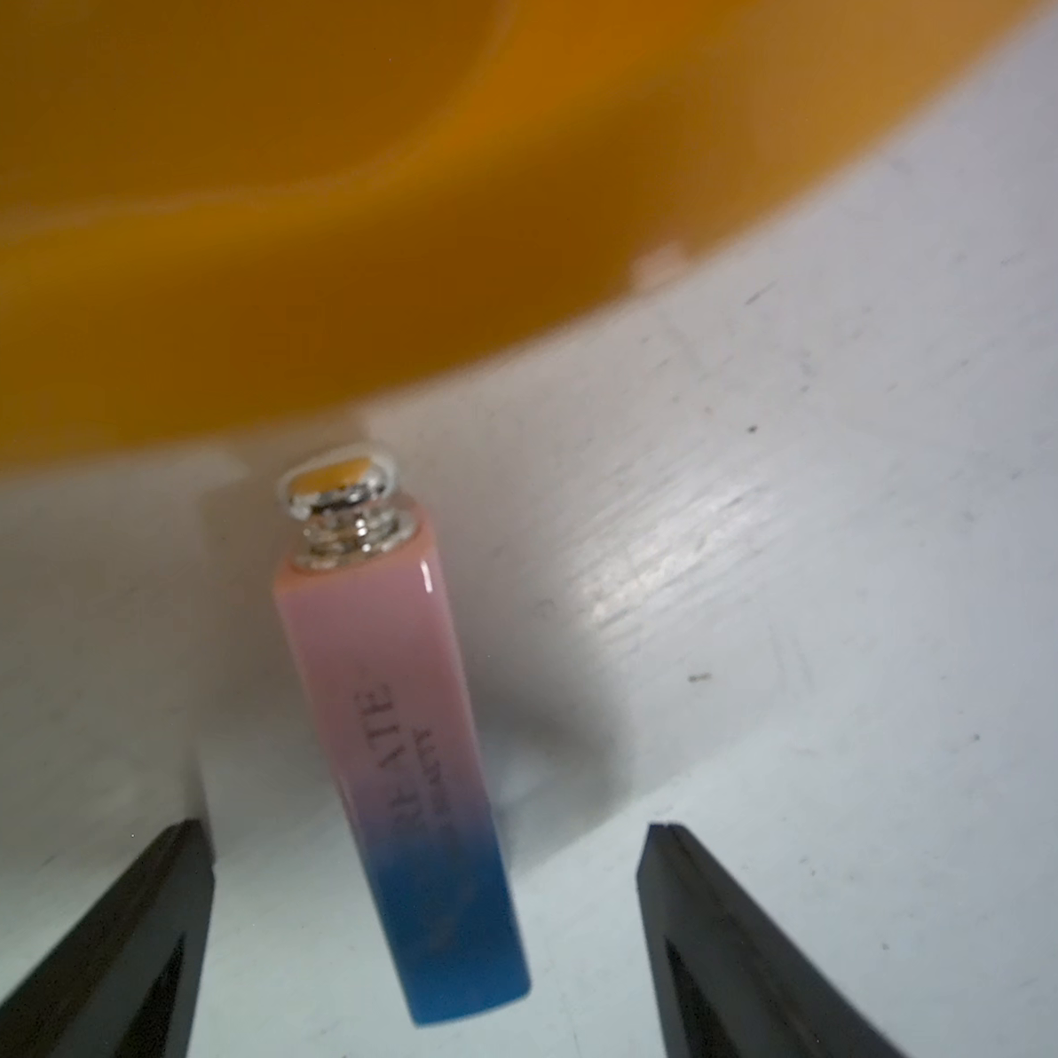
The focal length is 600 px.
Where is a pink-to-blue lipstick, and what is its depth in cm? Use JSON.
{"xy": [399, 757], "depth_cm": 7.8}
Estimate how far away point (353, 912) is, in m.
0.107
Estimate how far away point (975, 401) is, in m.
0.090
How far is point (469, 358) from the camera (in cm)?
8.2
